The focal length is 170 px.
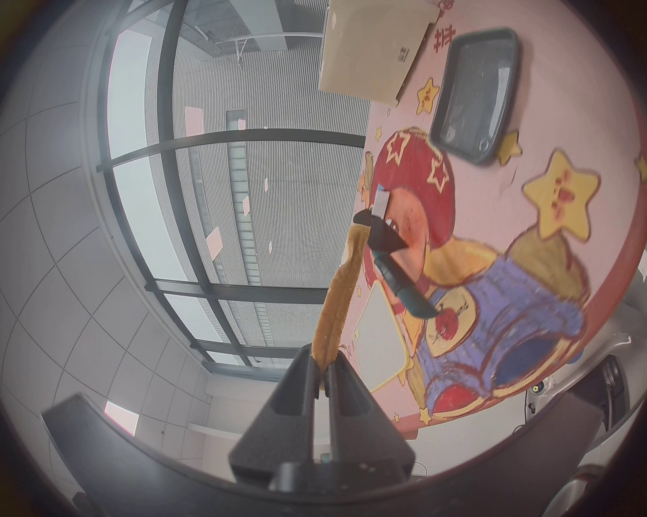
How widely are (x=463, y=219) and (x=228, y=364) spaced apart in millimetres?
3807

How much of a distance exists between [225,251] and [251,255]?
25.7 centimetres

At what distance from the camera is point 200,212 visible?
1281mm

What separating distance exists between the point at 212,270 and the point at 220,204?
0.756 metres

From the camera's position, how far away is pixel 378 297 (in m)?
0.379

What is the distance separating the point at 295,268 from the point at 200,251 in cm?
96.9

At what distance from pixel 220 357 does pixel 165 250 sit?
2307 mm

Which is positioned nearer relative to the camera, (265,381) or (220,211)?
(220,211)

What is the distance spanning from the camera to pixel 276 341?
8.242 ft

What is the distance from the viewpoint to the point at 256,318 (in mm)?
2132

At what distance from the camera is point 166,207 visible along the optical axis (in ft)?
3.931

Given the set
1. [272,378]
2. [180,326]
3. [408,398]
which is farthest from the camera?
[272,378]

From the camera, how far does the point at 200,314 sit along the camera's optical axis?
6.695 ft

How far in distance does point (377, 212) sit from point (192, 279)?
83.71 inches

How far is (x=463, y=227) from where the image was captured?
15.3cm

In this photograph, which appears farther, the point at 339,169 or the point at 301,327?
the point at 301,327

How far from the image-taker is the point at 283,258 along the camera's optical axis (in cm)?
163.8

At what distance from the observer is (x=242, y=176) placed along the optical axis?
1164 millimetres

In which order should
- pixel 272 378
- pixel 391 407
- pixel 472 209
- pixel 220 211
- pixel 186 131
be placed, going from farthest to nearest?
pixel 272 378 → pixel 220 211 → pixel 186 131 → pixel 391 407 → pixel 472 209

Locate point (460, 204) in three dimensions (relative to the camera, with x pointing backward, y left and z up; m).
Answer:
(-0.155, -0.148, 0.058)

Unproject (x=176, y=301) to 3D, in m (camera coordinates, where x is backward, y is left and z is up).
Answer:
(-1.871, 1.944, -0.579)

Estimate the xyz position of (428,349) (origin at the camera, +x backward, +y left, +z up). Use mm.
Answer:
(-200, -144, -125)

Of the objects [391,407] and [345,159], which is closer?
[391,407]
